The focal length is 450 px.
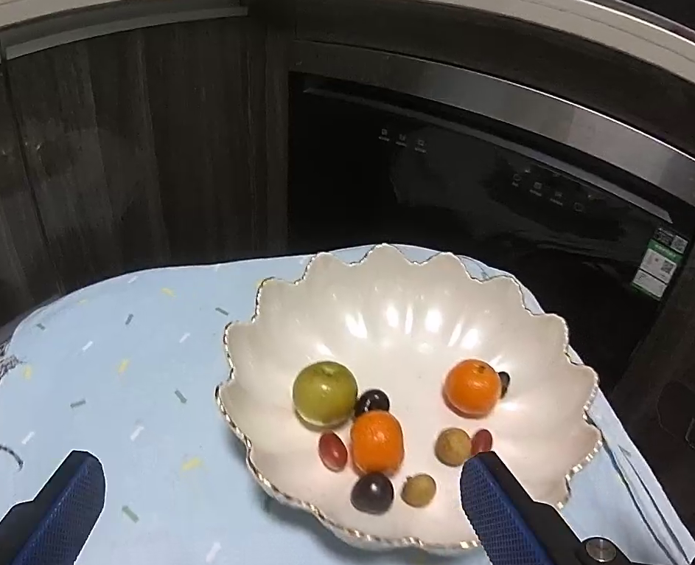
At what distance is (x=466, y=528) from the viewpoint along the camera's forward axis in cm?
25.5

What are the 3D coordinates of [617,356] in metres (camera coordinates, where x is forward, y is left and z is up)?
(0.520, -0.363, -0.087)

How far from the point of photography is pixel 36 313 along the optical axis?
0.400 m

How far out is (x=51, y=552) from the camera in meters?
0.065

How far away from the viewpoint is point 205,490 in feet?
0.915

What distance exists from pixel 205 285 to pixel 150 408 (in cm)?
16.9

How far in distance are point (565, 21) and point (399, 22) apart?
0.701 ft

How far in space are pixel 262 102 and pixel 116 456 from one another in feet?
1.872

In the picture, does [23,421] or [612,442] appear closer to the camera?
[23,421]

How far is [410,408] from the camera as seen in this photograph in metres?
0.352

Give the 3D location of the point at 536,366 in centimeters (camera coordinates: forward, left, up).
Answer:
(36.1, -16.4, -6.7)

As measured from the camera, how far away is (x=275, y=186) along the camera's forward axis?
757mm

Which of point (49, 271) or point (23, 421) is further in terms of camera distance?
point (49, 271)

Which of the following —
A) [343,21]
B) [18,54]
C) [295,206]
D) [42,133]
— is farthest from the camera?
[295,206]

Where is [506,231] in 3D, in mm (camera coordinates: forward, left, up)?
(557, -206, 68)

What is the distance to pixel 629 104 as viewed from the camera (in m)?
0.389

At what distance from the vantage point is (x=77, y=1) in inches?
13.48

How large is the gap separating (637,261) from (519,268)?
0.163 m

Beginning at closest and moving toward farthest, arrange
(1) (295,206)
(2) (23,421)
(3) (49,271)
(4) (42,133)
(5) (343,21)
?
(2) (23,421), (4) (42,133), (3) (49,271), (5) (343,21), (1) (295,206)

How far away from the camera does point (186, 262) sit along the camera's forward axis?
679 millimetres

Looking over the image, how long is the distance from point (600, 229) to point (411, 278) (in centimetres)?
25.5

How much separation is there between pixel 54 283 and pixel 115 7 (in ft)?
1.161

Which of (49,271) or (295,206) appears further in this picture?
(295,206)
